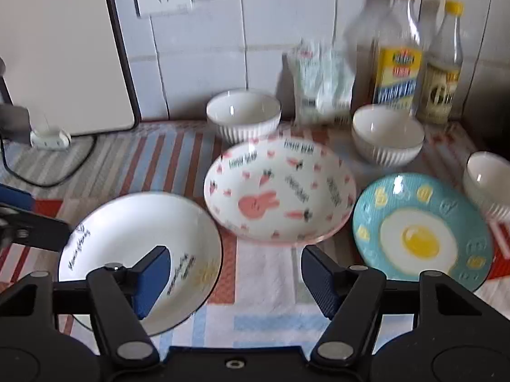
Question: Getting the pink rabbit plate at (288,191) to the cutting board at (46,6) means moving it which way on screen, right or left? Answer in JSON.
Answer: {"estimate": "left"}

Question: Can you confirm whether the pink rabbit plate at (288,191) is wider than 30 cm? Answer in JSON.
Answer: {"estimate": false}

Question: To head to the pink rabbit plate at (288,191), should the cutting board at (46,6) move down or up in the image? Answer in JSON.
Answer: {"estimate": "down"}

